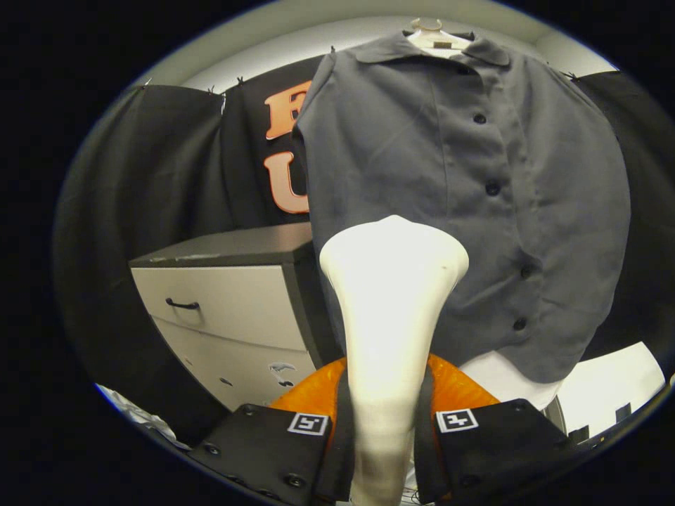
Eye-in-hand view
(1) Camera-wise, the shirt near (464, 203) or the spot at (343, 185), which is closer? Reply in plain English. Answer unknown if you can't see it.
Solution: Between the shirt near (464, 203) and the spot at (343, 185), the one closer to the camera is the shirt near (464, 203).
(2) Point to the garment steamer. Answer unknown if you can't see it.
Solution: (390, 308)
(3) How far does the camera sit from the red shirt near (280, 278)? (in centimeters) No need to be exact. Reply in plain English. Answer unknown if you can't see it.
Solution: unknown
